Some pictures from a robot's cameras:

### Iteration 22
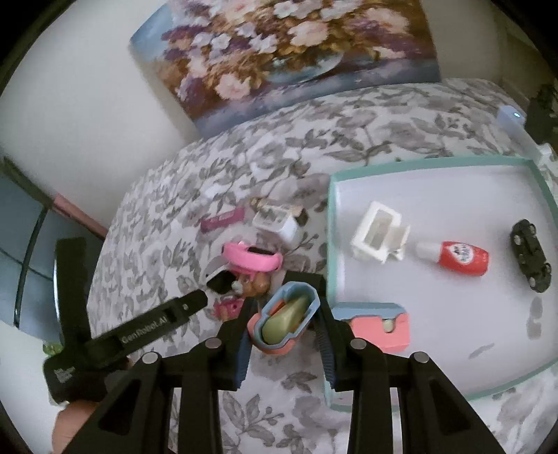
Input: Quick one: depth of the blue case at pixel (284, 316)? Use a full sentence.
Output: From where the picture was taken, the blue case at pixel (284, 316) is about 99 mm away.
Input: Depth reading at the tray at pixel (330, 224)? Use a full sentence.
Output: The picture puts the tray at pixel (330, 224) at a depth of 202 mm.
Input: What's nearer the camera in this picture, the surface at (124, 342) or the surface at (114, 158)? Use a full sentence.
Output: In the comparison between the surface at (124, 342) and the surface at (114, 158), the closer to the camera is the surface at (124, 342).
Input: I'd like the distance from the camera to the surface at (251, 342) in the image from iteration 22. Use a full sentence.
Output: The surface at (251, 342) in the image from iteration 22 sits 95 mm from the camera.

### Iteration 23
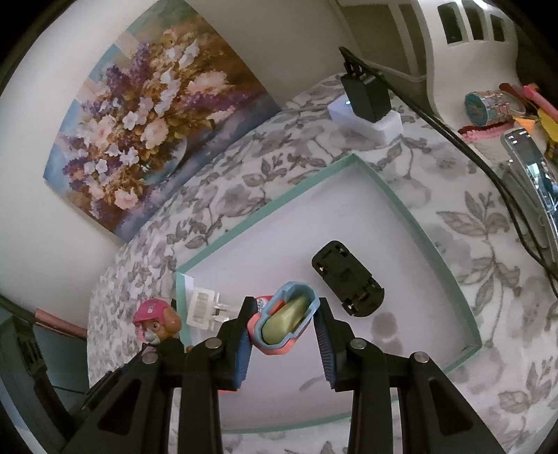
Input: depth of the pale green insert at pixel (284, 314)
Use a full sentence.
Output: The depth of the pale green insert at pixel (284, 314) is 99 mm.
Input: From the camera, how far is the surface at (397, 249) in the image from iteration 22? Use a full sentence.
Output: The surface at (397, 249) in the image from iteration 22 is at a depth of 165 mm.

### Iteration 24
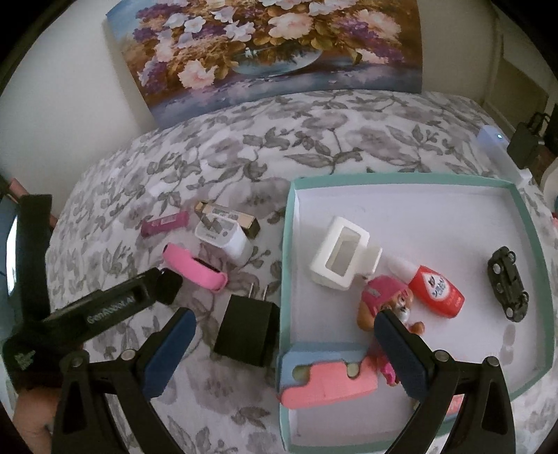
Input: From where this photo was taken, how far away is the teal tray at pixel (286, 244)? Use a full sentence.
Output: The z-distance from the camera to the teal tray at pixel (286, 244) is 172 mm.
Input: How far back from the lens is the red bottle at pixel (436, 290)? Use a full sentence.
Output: The distance between the lens and the red bottle at pixel (436, 290) is 133 mm.
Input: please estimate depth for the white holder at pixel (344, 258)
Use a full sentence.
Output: As far as I can tell, the white holder at pixel (344, 258) is 158 mm from the camera.
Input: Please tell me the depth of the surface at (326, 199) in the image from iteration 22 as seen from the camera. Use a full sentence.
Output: The camera is separated from the surface at (326, 199) in the image from iteration 22 by 252 mm.
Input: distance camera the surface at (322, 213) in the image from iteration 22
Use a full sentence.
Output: Seen from the camera, the surface at (322, 213) in the image from iteration 22 lies at a depth of 247 mm.
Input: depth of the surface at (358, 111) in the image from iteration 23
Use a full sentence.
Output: Seen from the camera, the surface at (358, 111) in the image from iteration 23 lies at a depth of 231 mm.
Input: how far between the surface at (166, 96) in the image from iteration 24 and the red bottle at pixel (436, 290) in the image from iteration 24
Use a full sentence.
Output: Going straight from the surface at (166, 96) in the image from iteration 24 to the red bottle at pixel (436, 290) in the image from iteration 24 covers 560 mm.
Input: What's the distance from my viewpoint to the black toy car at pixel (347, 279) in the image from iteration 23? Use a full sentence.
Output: The camera sees the black toy car at pixel (347, 279) in the image from iteration 23 at a depth of 174 mm.
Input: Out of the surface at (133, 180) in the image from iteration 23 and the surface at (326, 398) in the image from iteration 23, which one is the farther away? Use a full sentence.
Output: Between the surface at (326, 398) in the image from iteration 23 and the surface at (133, 180) in the image from iteration 23, the one that lies farther from the camera is the surface at (133, 180) in the image from iteration 23.
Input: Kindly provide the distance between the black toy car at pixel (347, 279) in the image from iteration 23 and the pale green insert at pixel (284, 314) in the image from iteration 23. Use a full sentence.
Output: From the black toy car at pixel (347, 279) in the image from iteration 23 to the pale green insert at pixel (284, 314) in the image from iteration 23 it is 93 mm.
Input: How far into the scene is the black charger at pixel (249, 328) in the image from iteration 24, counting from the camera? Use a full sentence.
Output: Measured from the camera, the black charger at pixel (249, 328) in the image from iteration 24 is 151 mm away.
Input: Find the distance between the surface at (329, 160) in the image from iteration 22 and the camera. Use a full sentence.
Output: The surface at (329, 160) in the image from iteration 22 lies at roughly 275 mm from the camera.
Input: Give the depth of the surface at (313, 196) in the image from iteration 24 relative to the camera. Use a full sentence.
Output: The z-distance from the camera to the surface at (313, 196) in the image from iteration 24 is 209 mm.
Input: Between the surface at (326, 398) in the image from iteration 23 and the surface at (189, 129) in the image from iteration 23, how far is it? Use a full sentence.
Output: A straight line from the surface at (189, 129) in the image from iteration 23 to the surface at (326, 398) in the image from iteration 23 would be 511 mm long.
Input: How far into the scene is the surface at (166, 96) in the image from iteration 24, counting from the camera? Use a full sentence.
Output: The surface at (166, 96) in the image from iteration 24 lies at roughly 334 mm from the camera.
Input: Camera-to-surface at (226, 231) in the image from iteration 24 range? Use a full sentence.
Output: Along the camera's viewing axis, the surface at (226, 231) in the image from iteration 24 is 177 mm out.
